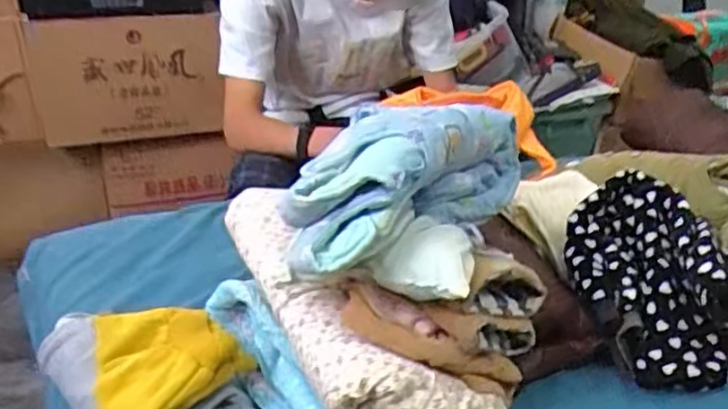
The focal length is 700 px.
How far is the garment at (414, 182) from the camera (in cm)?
66.5
